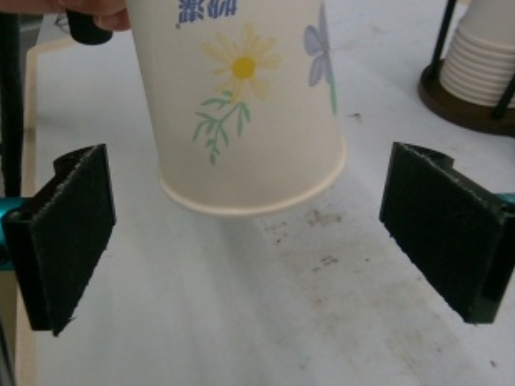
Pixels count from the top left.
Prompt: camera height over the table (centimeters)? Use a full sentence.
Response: The camera is 17.9 centimetres above the table.

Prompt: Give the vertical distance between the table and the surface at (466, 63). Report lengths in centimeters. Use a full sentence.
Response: Measured up from the table, the surface at (466, 63) is at 3.8 centimetres.

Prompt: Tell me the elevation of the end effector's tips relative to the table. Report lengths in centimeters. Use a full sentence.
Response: The fingertips are 9.5 centimetres off the table.

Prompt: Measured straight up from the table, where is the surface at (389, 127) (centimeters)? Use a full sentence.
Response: The surface at (389, 127) is 0.0 centimetres above the table.

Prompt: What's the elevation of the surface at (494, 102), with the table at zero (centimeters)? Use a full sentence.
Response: The surface at (494, 102) is 1.6 centimetres above the table.

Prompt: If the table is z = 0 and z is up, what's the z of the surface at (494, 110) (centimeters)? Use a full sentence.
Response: The surface at (494, 110) is 1.6 centimetres above the table.

